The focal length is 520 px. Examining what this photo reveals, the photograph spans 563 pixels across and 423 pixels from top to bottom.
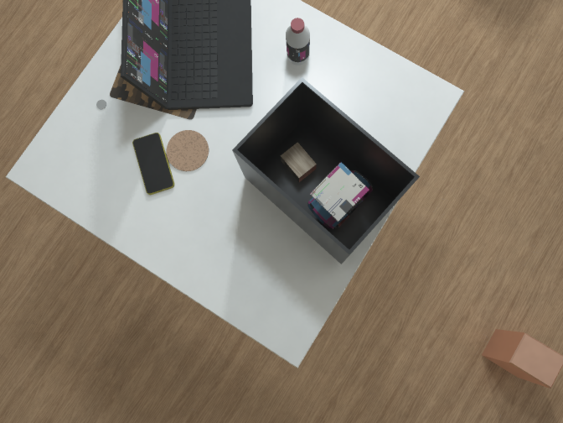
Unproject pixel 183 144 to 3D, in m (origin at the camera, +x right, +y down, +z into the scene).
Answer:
(-0.233, -0.158, 1.229)

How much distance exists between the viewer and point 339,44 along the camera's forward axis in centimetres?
126.2

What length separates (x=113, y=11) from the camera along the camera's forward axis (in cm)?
216.4

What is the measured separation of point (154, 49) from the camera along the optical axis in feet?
3.92

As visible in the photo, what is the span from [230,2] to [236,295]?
0.71m

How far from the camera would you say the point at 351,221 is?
1.18 meters

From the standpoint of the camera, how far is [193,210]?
1.20m

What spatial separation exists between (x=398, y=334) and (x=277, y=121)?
3.664ft

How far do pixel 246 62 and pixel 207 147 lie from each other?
228 millimetres

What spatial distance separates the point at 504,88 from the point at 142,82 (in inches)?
59.09

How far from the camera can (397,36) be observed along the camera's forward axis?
209.0 cm

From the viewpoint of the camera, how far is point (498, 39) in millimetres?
2070

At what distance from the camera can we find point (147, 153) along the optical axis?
48.23 inches

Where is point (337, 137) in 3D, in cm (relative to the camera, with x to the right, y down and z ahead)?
(12.2, -16.2, 113.2)

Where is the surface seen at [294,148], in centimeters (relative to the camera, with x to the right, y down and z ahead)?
(2.9, -14.3, 117.2)

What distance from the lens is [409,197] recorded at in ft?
6.47

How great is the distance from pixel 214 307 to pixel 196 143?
1.259 ft

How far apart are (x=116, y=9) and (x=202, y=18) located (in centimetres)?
108.0
